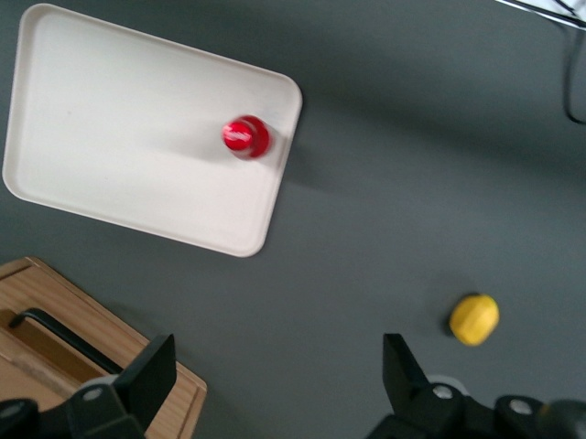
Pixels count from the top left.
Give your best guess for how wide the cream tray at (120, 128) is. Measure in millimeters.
About 270 millimeters.
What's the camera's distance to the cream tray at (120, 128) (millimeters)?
That's 495 millimeters.
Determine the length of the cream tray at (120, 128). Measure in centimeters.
Probably 38.8 centimeters.
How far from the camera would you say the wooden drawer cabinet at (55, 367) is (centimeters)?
40.2 centimeters from the camera.
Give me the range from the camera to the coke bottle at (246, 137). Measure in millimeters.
331 millimeters.
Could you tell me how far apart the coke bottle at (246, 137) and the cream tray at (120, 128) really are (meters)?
The distance is about 0.266 meters.
